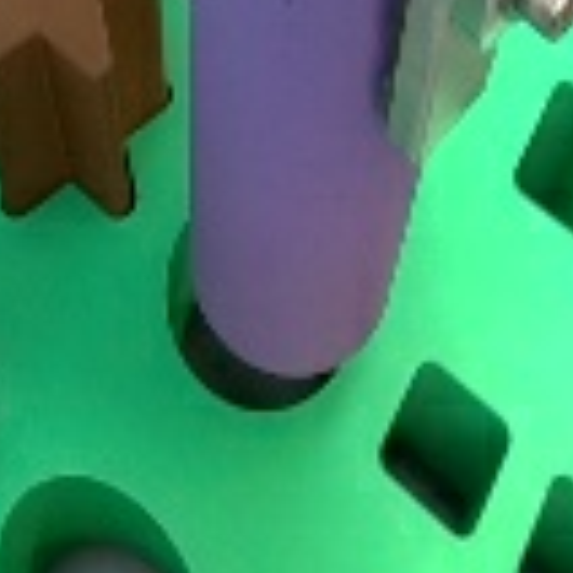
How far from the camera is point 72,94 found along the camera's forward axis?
0.205 meters

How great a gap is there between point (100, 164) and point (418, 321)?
0.091m

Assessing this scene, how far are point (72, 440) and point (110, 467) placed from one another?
0.011 meters

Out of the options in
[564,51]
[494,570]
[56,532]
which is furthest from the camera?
[564,51]

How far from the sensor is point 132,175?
24.4cm

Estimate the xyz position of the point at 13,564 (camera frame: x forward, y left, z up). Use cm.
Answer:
(22.4, 7.1, -5.4)

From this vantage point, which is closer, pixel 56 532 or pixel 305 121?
pixel 305 121

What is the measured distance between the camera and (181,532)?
0.693 feet

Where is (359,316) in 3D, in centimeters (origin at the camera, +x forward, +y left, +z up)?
(19.7, -1.7, -0.5)

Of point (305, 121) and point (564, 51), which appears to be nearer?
point (305, 121)

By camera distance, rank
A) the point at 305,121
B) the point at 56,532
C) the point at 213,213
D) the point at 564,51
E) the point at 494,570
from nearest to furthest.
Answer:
the point at 305,121, the point at 213,213, the point at 494,570, the point at 56,532, the point at 564,51

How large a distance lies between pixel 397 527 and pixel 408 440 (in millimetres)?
55

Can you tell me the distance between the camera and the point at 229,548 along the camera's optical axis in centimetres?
21.1

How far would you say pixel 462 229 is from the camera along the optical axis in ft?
0.803

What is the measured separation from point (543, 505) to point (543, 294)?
4.3 centimetres

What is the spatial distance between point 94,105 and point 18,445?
0.068m

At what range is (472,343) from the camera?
0.765ft

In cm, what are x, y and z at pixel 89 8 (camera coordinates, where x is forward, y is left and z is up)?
(20.0, 4.8, 5.1)

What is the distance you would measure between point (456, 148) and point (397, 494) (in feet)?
0.267

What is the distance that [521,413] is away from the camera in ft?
0.746

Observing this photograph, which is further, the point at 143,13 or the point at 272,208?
the point at 143,13

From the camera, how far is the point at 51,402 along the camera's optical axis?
0.719 feet

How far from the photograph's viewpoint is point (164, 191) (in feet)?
0.795
